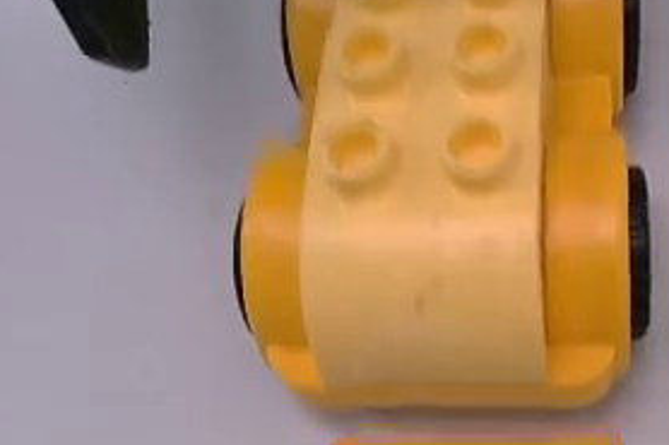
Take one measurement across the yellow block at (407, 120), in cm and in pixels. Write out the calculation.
Actual span ≈ 3.2 cm
Opposite edges: (310, 120), (541, 122)
Span in the image = √((541 - 310)² + (122 - 120)²) = 231 px
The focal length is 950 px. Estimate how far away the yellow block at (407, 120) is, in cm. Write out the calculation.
Depth = focal length × actual span / span in the image = 950 × 3.2 / 231 = 13.2 cm
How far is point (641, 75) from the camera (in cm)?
17.6
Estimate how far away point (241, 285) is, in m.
0.138
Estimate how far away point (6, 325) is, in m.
0.171
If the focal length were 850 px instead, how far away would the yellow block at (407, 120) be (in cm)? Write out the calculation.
Depth = focal length × actual span / span in the image = 850 × 3.2 / 231 = 11.8 cm
